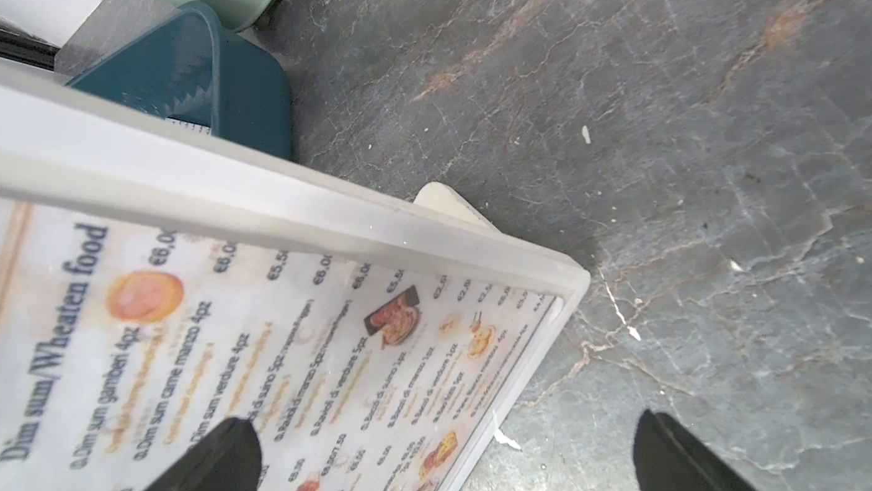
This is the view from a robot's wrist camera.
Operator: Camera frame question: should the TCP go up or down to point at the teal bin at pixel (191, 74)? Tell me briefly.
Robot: It's up.
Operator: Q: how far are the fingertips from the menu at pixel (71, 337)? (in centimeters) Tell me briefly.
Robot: Around 8.8 cm to the menu at pixel (71, 337).
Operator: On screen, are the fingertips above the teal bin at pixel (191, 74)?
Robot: No.
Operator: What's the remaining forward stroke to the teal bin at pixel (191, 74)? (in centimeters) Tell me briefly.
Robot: Around 31.2 cm forward.
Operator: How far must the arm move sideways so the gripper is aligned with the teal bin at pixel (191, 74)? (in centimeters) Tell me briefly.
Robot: About 22.9 cm to the left, I think.
